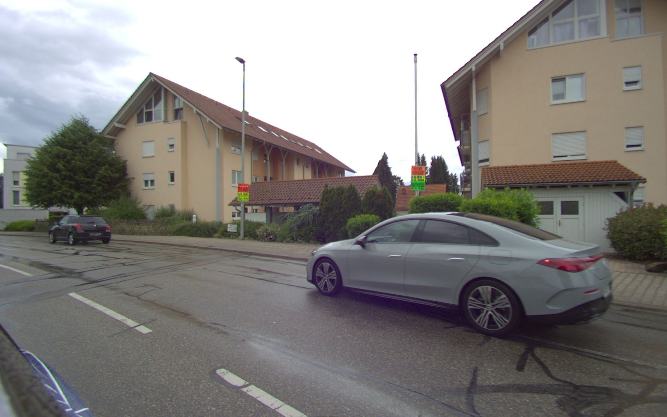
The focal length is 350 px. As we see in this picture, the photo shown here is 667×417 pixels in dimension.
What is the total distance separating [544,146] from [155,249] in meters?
18.8

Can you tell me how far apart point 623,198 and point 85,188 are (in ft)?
110

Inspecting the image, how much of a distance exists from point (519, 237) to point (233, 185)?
27482 millimetres

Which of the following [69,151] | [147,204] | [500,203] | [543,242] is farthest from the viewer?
[147,204]

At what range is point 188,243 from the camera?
1639 cm

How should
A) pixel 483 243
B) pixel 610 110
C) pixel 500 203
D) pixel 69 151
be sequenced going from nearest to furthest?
pixel 483 243 → pixel 500 203 → pixel 610 110 → pixel 69 151

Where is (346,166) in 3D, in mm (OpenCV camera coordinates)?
(2879, -6346, 54975)

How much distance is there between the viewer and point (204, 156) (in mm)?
28867

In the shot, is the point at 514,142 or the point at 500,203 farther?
the point at 514,142

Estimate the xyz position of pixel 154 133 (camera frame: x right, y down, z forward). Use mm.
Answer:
(-15179, -6272, 30234)

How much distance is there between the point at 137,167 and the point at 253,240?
65.5 feet

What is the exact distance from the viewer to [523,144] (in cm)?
1771

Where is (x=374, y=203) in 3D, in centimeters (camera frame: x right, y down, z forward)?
(194, -18, 1458)

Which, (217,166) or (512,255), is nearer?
(512,255)

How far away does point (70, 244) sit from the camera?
17.2 metres

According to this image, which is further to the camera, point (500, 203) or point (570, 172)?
point (570, 172)

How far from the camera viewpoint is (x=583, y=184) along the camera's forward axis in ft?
40.9

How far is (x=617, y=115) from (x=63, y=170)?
116 ft

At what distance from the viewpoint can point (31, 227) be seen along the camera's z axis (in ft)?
95.4

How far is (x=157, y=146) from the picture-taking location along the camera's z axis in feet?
98.5

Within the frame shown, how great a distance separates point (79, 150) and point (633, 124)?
3589cm

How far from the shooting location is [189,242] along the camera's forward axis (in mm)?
17143

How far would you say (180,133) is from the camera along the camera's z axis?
2909 cm
